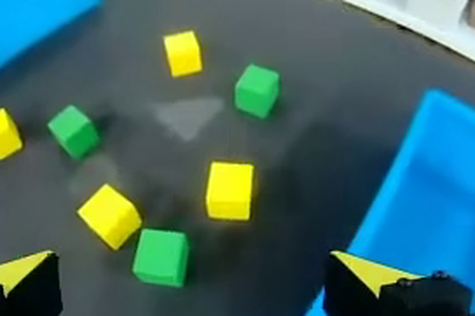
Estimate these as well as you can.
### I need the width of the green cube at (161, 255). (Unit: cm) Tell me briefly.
To fit around the green cube at (161, 255), the fingers should spread 3.4 cm.

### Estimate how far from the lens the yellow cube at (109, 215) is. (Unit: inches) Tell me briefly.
Seen from the camera, the yellow cube at (109, 215) lies at a depth of 9.8 in.

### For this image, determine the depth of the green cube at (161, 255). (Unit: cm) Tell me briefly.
In this image, the depth of the green cube at (161, 255) is roughly 22.5 cm.

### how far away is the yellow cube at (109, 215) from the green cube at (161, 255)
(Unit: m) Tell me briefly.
Going straight from the green cube at (161, 255) to the yellow cube at (109, 215) covers 0.050 m.

